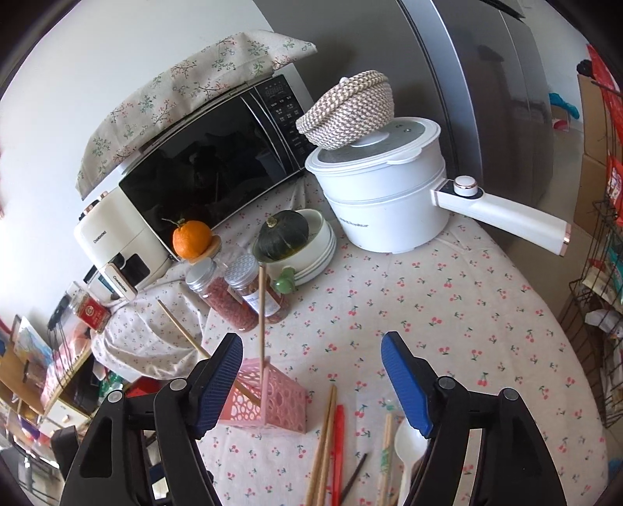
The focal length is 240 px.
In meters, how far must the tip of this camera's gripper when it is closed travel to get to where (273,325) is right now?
0.291

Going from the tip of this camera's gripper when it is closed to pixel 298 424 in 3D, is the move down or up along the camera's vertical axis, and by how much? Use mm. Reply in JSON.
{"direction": "down", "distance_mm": 144}

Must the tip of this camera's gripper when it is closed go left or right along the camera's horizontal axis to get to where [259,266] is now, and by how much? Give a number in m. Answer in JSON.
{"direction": "left", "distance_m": 0.083}

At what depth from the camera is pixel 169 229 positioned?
0.475 metres

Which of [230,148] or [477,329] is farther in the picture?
[230,148]

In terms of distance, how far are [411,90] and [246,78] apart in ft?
1.133

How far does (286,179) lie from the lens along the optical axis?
1.783 ft

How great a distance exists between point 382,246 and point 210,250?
12.42 inches

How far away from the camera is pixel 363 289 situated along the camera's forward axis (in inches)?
14.88

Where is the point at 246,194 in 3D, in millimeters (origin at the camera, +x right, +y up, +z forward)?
(-156, 184, 522)

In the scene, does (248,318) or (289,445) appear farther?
(248,318)

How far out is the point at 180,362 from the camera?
2.056 feet

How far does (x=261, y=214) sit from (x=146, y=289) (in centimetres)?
38.0

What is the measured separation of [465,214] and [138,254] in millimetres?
720

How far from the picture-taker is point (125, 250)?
0.489 meters

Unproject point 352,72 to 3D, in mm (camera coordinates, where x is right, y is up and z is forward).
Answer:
(101, 511, 446)

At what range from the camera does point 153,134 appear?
34.4cm

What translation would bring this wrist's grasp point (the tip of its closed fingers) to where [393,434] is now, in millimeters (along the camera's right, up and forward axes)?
(87, -141, 82)

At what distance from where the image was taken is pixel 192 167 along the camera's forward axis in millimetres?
436

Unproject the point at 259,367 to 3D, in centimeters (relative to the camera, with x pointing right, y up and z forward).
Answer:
(-5.9, -10.3, 24.7)

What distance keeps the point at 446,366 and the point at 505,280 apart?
0.158m

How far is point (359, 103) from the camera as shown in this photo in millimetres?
263

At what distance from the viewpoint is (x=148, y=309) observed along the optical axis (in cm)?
53.9

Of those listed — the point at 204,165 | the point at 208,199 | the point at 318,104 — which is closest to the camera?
the point at 318,104

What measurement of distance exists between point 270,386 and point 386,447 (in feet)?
0.477

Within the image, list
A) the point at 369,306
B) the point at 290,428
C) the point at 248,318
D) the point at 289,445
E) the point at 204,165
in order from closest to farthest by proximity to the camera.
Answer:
1. the point at 290,428
2. the point at 289,445
3. the point at 369,306
4. the point at 248,318
5. the point at 204,165
